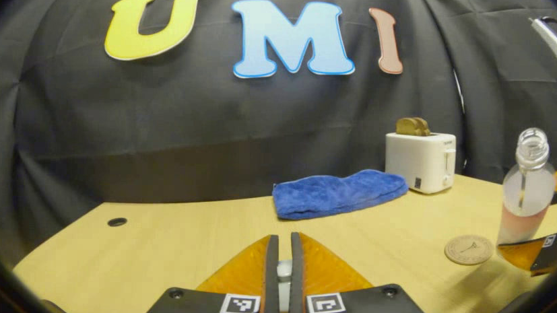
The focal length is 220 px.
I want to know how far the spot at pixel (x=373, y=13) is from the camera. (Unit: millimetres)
About 613 mm.

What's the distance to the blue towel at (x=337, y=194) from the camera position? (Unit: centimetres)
It's about 52.9 cm away.

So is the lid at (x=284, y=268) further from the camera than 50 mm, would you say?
yes

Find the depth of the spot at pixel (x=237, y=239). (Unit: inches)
15.6 in, roughly.

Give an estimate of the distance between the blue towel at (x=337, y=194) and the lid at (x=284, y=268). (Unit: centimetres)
Close to 45.5 cm.

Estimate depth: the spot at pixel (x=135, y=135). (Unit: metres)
Estimated at 0.520 m.

